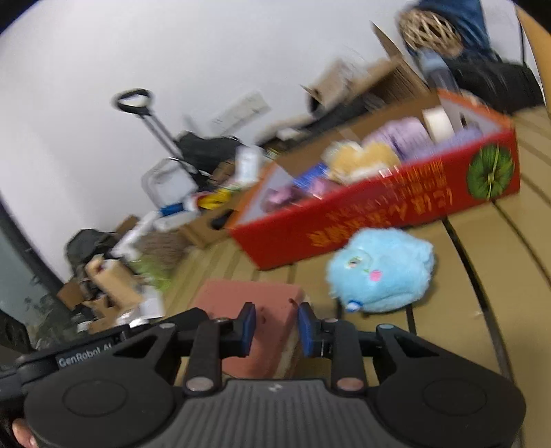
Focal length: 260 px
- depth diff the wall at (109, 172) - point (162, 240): 62.5 cm
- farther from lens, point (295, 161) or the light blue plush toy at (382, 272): point (295, 161)
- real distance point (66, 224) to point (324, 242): 187.6 cm
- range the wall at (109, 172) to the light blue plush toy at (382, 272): 147.2 cm
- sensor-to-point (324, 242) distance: 26.5 cm
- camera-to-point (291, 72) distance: 76.5 cm
